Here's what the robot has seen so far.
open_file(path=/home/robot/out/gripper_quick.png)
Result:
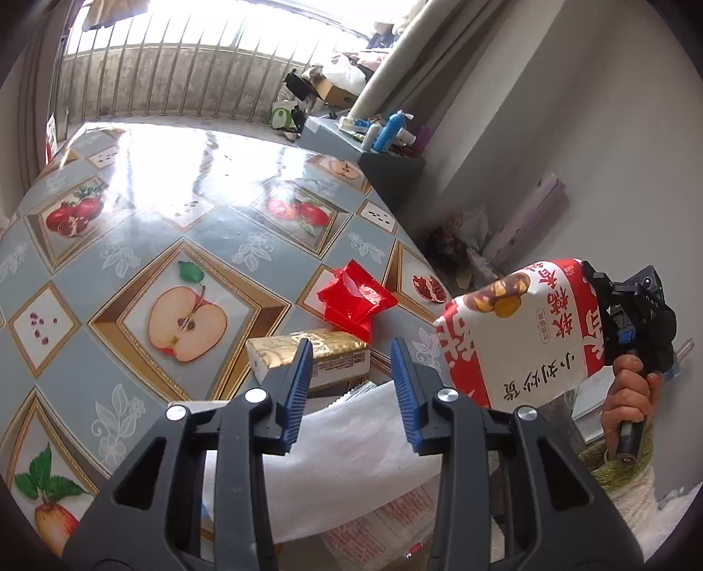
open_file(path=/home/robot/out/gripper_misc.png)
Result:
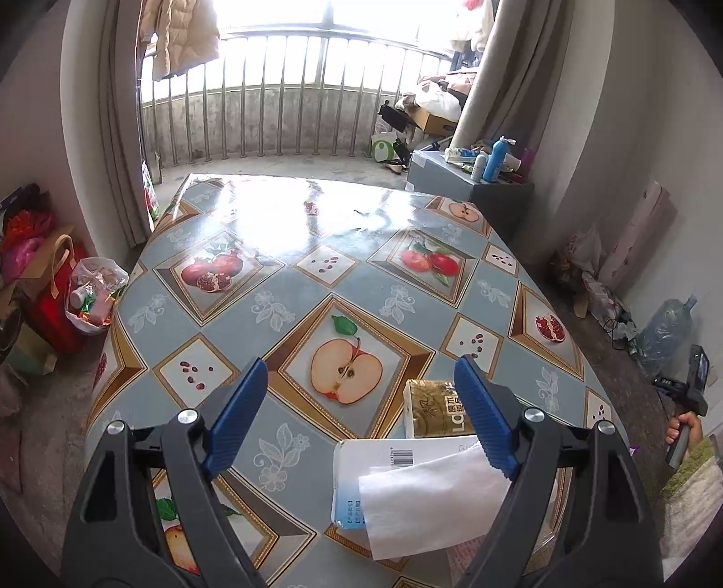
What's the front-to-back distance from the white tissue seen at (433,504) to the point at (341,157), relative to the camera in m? 2.021 metres, approximately.
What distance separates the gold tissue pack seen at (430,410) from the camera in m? 0.212 metres.
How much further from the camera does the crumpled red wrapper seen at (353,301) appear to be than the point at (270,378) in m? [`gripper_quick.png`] 0.164 metres, approximately.
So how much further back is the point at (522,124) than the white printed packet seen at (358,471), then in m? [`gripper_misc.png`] Approximately 0.972 metres.
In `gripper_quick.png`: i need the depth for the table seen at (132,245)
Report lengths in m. Close to 0.196 metres.
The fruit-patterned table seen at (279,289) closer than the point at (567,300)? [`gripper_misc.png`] yes
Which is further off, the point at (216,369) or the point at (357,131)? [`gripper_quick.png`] My answer is the point at (357,131).
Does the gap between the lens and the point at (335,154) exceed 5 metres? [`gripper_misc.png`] no
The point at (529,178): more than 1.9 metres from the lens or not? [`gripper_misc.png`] no
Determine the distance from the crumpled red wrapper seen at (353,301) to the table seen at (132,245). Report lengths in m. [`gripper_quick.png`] It's about 0.228 metres.
